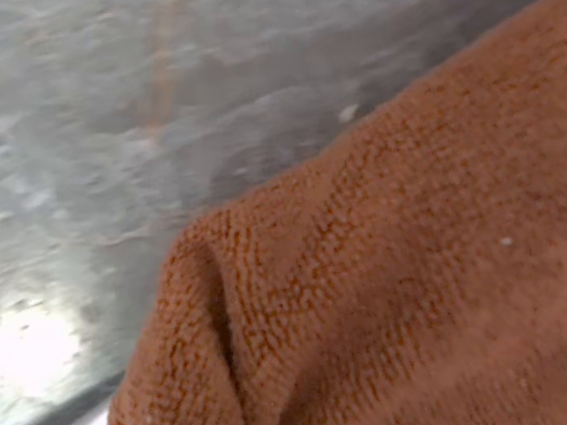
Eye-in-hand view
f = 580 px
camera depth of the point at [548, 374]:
10 centimeters
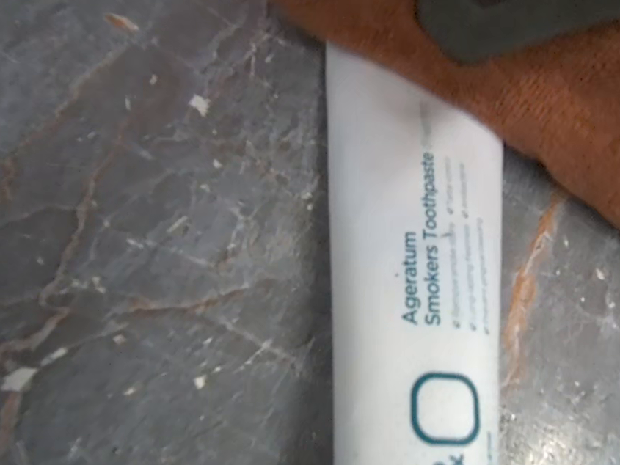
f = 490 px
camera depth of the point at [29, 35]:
13 centimeters
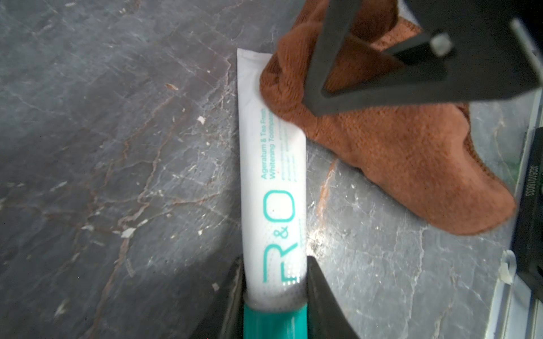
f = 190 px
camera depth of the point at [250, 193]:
9 centimeters
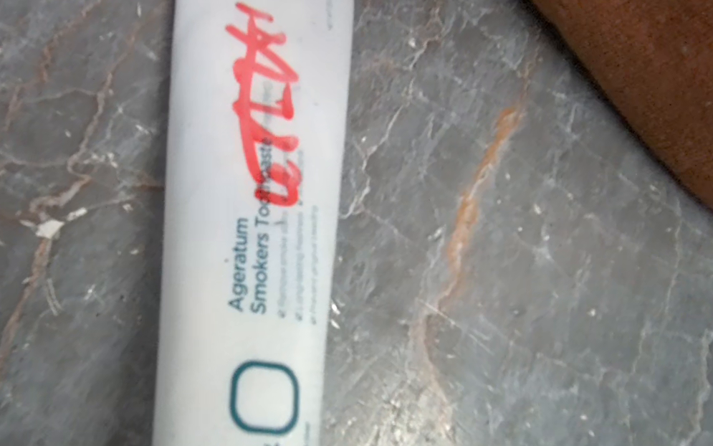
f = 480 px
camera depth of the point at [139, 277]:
10 centimeters
